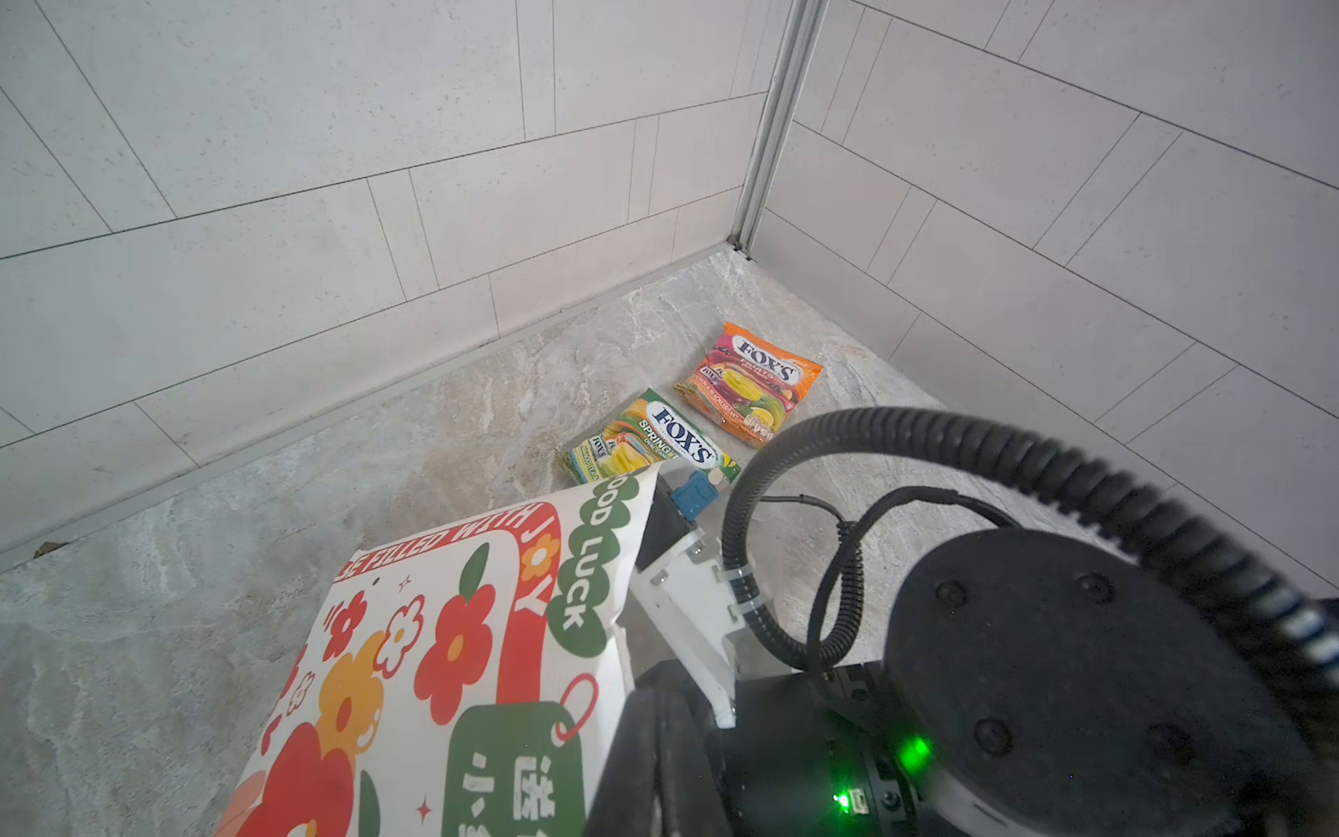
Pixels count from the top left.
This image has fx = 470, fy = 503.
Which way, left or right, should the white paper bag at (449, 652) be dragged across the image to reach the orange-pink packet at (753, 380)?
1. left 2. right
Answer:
2
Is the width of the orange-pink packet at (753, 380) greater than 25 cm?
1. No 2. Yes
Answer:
1
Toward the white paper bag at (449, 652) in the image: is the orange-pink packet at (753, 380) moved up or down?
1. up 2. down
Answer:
2
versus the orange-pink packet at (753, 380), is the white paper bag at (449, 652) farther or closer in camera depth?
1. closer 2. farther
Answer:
1
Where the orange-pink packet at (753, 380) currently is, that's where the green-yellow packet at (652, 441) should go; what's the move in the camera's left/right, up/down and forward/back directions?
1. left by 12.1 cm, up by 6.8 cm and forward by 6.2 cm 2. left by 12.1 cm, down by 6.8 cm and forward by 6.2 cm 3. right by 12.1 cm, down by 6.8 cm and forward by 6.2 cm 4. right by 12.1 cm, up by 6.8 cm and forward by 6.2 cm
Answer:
4
